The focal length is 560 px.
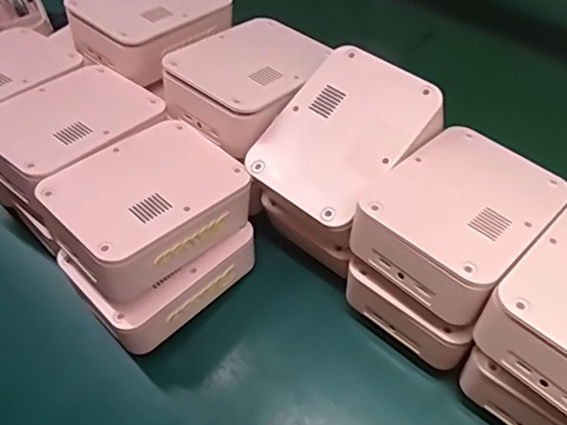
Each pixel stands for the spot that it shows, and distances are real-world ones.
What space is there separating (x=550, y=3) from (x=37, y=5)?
25.91 inches

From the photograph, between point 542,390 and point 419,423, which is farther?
point 419,423

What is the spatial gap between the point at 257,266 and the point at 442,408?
0.180m

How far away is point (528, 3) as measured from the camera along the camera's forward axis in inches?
30.85

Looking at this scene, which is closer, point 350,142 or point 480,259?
point 480,259

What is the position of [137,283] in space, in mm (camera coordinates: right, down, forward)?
(-98, 48, 373)

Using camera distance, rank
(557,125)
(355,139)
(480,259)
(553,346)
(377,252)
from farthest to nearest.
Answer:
(557,125) > (355,139) > (377,252) > (480,259) > (553,346)

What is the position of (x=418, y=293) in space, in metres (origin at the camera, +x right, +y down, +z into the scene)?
(0.084, 0.051, 0.345)

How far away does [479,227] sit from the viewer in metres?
0.337

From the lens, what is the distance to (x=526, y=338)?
11.71 inches

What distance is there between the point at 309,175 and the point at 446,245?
4.33 inches

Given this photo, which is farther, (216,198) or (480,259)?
(216,198)

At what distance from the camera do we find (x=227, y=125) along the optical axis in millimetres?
412

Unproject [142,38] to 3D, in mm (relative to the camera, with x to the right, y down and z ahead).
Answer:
(-118, -145, 465)

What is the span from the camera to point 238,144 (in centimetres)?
41.4

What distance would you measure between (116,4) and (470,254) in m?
0.370

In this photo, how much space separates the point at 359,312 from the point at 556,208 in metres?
0.152

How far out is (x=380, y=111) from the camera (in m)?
0.394

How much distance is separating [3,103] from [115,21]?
0.114 meters

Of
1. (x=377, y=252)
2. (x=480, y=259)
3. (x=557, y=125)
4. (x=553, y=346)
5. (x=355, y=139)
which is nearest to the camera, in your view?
(x=553, y=346)

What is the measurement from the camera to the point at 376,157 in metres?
0.380

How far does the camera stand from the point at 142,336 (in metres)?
0.397

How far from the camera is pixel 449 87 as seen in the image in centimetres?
61.3
